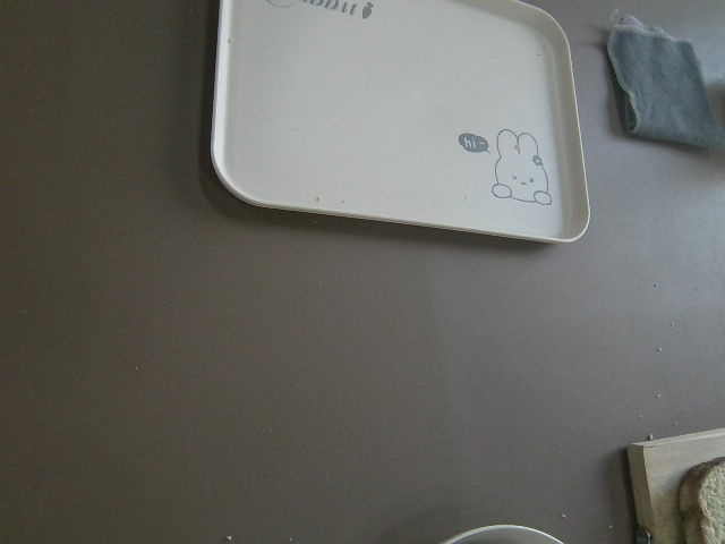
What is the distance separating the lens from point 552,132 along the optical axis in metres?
0.46

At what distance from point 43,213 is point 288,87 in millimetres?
175

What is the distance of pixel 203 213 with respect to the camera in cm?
32.5

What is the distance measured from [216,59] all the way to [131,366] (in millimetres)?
202

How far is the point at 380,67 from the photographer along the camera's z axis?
0.40 m

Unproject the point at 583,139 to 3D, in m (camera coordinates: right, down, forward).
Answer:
(0.198, -0.121, 0.473)

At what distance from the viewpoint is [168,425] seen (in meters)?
0.29

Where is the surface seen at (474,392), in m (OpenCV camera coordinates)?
(0.078, 0.083, 0.371)

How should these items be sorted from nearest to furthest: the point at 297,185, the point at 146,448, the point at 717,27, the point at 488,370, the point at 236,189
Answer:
the point at 146,448 → the point at 236,189 → the point at 297,185 → the point at 488,370 → the point at 717,27

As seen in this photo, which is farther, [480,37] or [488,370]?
[480,37]

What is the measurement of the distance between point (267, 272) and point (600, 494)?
0.30 metres

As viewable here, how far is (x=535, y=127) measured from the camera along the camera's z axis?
452 mm

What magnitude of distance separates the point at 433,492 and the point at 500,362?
0.341 feet

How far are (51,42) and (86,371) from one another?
0.20 m

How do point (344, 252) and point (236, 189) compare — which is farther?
point (344, 252)

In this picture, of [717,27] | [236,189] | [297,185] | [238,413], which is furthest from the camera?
[717,27]

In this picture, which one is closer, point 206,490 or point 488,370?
point 206,490

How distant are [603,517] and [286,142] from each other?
1.169 feet

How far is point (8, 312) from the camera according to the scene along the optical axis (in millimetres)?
274

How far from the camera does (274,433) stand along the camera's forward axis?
0.31m

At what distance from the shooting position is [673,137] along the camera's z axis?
51.6 cm

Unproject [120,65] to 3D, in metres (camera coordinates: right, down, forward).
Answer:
(-0.150, -0.130, 0.326)

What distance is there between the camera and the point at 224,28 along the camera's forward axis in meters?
0.35
